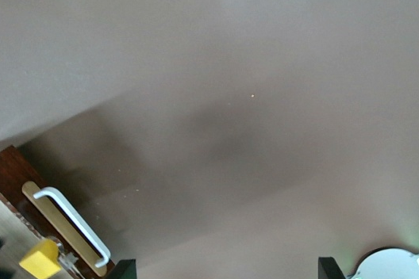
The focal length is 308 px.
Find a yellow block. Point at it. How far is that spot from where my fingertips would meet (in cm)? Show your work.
Where the fingertips would meet: at (228, 263), depth ≈ 16.4 cm
Yellow block: at (40, 260), depth ≈ 50.4 cm
Ahead = object depth − fingertip depth = 50.4 − 16.4 = 34.0 cm
Right of the fingertips ≈ -33.4 cm
Down from the fingertips ≈ 12.1 cm
Distance = √(ahead² + right² + down²) = √(34.0² + (-33.4)² + 12.1²) = 49.2 cm
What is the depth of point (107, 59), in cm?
52.8
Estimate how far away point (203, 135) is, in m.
0.588
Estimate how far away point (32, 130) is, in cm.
58.7
